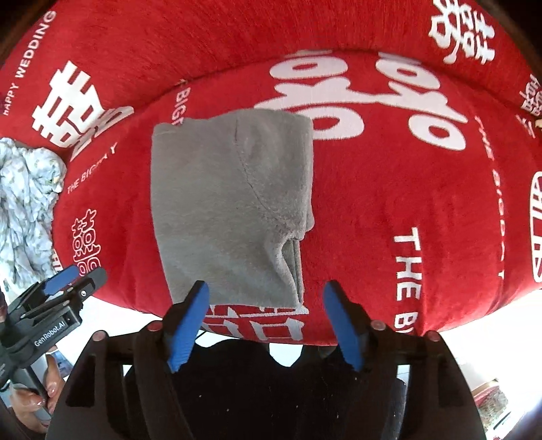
i need the depth for the spot at (x=197, y=254)
A. 14.9 inches
B. 10.5 inches
B
Tell me how far into the scene the spot at (x=396, y=239) sits, measured from the camera.
A. 5.0 inches
B. 2.7 inches
C. 9.5 inches
C
How far away from the viewer does the spot at (x=265, y=247) sit?
A. 38.9 inches
B. 19.2 inches
C. 9.5 inches
D. 4.7 inches
C
Quick one: depth of the spot at (x=236, y=214)?
A. 40.9 inches
B. 10.0 inches
C. 20.3 inches
B
Give me the depth of the spot at (x=369, y=96).
A. 2.6 inches
B. 6.4 inches
C. 10.2 inches
D. 4.1 inches
C
What distance separates the spot at (x=391, y=152) from the camera?
A. 5.2 inches
B. 9.7 inches
C. 18.4 inches
B
Distance between the spot at (x=439, y=194) and the spot at (x=396, y=239) please
A. 8.0 inches
B. 2.1 inches
C. 15.6 inches
D. 4.1 inches
D
distance from camera to the spot at (x=439, y=194)?
A. 3.8 inches
B. 2.5 inches
C. 5.8 inches
D. 8.9 inches
D
